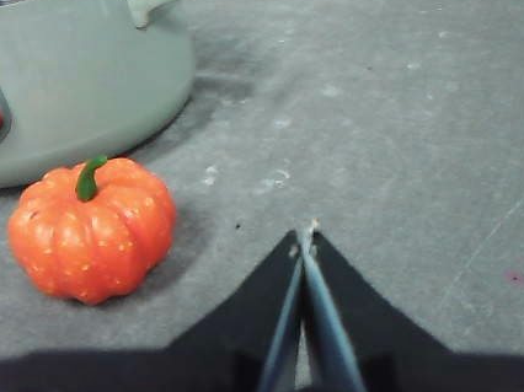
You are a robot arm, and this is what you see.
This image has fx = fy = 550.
How far apart are the fingertips and the pumpkin @ (91, 227)?
=> 17.4 centimeters
What left-right shift would put the TCP in line with the pot @ (36, 52)?
=> left 15.8 centimeters
What's the forward offset of the pot @ (36, 52) from the fingertips along the tool axis?
=> 21.2 centimeters
